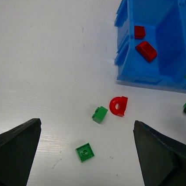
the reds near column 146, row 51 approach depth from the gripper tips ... 348 mm
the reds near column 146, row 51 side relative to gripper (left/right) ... right
